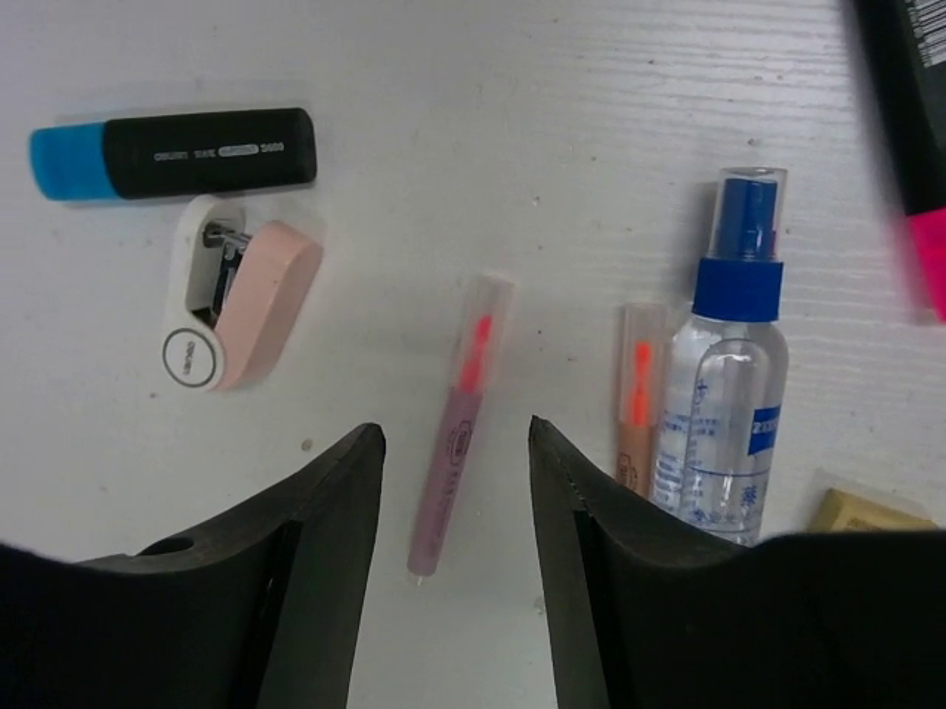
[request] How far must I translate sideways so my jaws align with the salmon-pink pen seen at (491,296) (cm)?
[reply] right 1.1 centimetres
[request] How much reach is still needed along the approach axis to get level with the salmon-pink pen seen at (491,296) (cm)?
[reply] 6.0 centimetres
